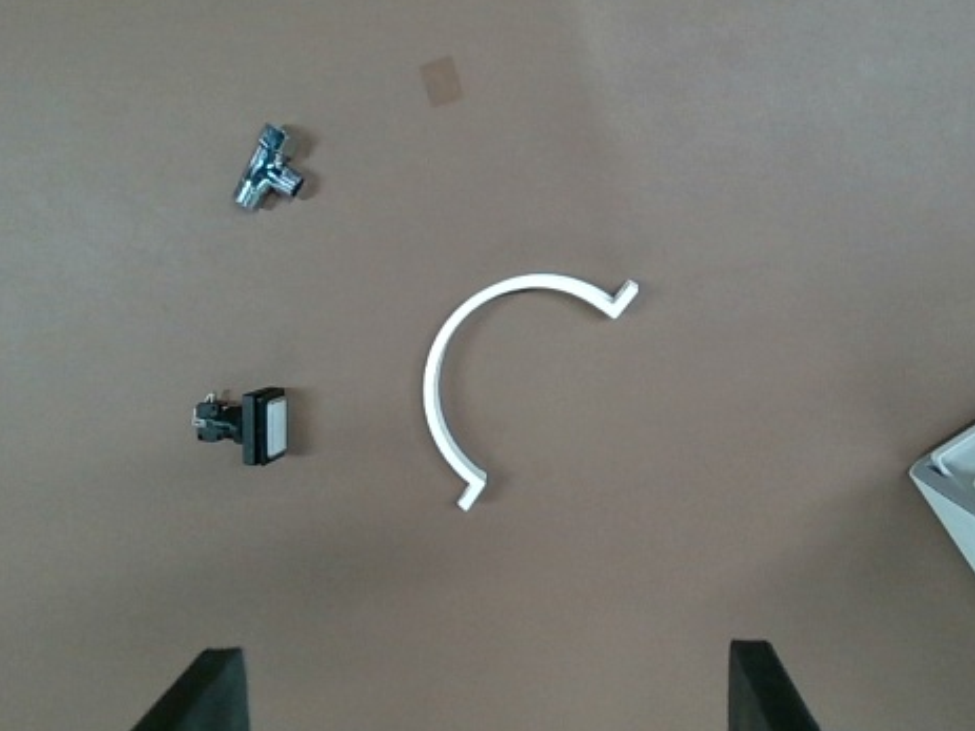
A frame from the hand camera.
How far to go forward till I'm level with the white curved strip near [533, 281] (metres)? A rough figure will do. 0.41 m
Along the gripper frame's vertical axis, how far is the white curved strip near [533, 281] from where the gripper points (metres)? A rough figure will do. up by 0.08 m
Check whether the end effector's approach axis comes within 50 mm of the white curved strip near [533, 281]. no
